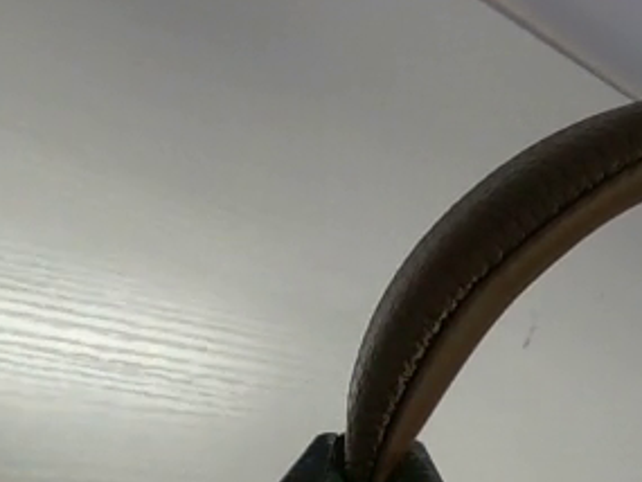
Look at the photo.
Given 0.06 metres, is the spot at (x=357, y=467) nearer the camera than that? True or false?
false
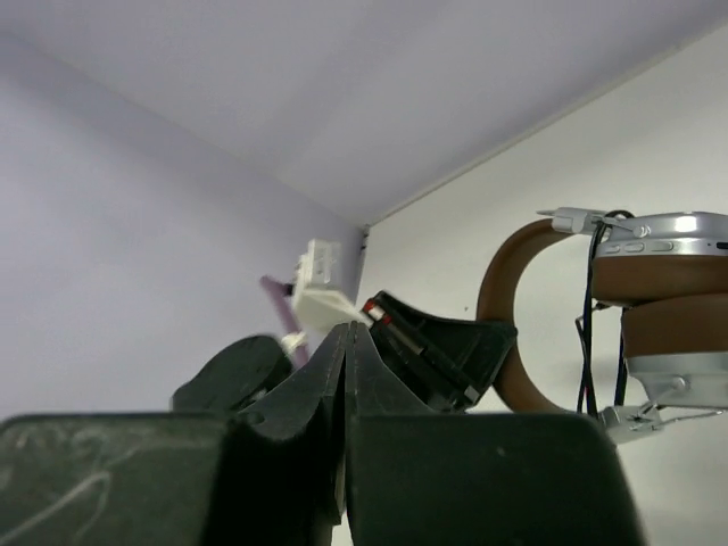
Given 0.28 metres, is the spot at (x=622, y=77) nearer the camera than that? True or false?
false
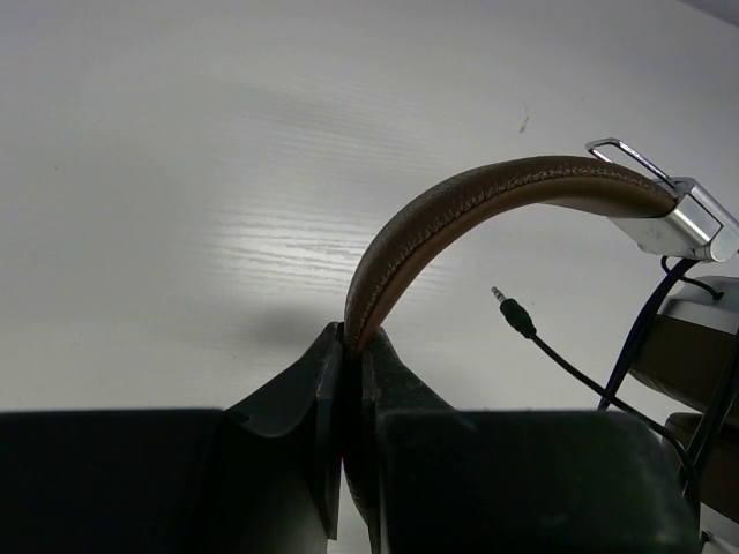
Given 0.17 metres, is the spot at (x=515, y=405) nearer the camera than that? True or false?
false
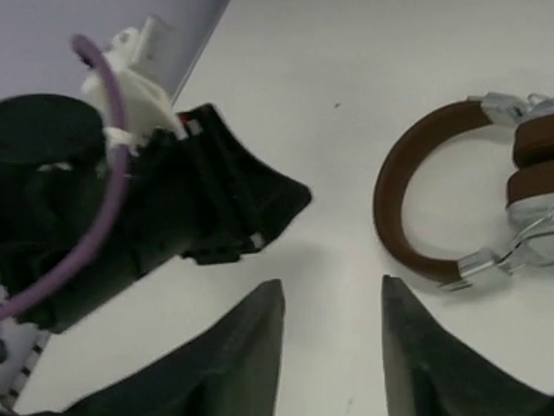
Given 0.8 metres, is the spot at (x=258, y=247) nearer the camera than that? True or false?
true
